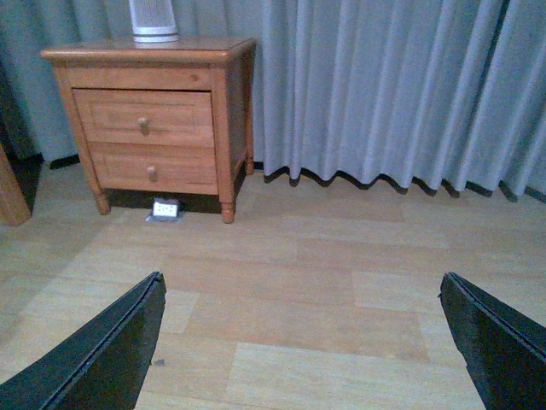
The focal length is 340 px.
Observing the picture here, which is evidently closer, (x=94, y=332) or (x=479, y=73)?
(x=94, y=332)

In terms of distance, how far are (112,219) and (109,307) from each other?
111.0 centimetres

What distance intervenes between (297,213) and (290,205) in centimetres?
5.2

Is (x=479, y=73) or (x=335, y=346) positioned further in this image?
(x=479, y=73)

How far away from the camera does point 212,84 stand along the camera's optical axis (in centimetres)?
82.1

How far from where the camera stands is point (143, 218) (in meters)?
1.092

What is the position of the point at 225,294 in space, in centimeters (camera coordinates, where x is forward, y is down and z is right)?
(83.6, 21.0, -11.7)

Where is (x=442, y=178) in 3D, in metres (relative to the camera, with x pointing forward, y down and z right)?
(1.249, -0.111, 0.625)

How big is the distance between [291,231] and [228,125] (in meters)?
0.378

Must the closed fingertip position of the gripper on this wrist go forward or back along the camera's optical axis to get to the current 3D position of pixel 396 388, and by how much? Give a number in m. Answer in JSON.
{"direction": "forward", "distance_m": 0.529}

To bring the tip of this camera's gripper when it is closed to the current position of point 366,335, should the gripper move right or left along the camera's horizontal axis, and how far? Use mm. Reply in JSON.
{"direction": "right", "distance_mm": 195}

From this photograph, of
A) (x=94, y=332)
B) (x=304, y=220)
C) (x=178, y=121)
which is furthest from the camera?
(x=304, y=220)

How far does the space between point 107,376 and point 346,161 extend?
1.173 m

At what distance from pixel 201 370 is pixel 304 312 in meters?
0.260

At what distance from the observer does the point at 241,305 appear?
808mm

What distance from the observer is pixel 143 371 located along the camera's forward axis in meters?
0.088

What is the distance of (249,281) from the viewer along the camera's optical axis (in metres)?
0.877

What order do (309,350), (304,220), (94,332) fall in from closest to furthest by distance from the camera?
(94,332) < (309,350) < (304,220)

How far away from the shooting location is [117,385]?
0.251ft

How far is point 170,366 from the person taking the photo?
66.6 centimetres

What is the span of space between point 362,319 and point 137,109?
2.485 ft

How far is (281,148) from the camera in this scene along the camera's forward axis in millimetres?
1196

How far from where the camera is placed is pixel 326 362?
0.677 metres

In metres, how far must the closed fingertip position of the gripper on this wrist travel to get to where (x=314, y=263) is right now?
0.852

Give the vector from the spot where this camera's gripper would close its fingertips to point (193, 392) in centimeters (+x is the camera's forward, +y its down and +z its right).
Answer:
(52.2, 31.6, -15.6)

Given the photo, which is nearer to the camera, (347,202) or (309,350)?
(309,350)

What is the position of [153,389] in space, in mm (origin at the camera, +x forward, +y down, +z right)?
(627, 335, -224)
